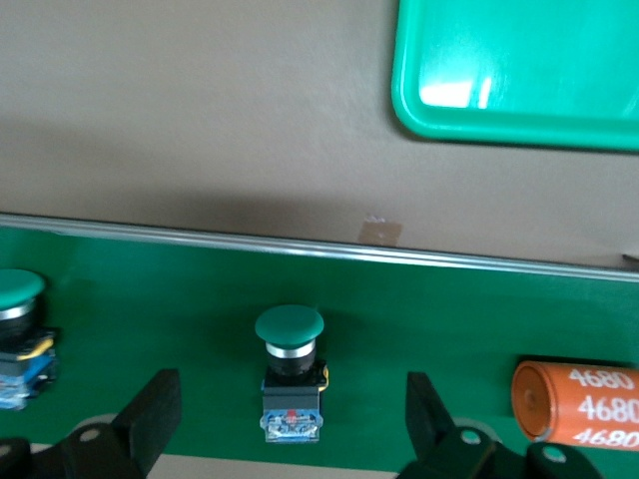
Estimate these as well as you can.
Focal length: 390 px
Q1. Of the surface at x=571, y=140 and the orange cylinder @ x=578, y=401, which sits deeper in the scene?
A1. surface at x=571, y=140

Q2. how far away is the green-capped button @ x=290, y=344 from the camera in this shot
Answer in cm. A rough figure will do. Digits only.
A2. 21

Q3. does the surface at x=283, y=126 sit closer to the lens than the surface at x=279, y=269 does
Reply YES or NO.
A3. NO

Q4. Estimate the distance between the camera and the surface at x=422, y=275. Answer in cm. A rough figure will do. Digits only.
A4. 23

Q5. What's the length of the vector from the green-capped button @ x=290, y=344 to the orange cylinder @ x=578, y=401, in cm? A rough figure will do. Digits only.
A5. 16

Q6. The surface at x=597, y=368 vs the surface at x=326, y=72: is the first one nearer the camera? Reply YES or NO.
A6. YES

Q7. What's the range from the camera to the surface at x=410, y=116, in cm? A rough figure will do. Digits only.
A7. 25

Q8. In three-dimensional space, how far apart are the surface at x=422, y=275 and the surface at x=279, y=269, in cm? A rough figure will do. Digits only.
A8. 9

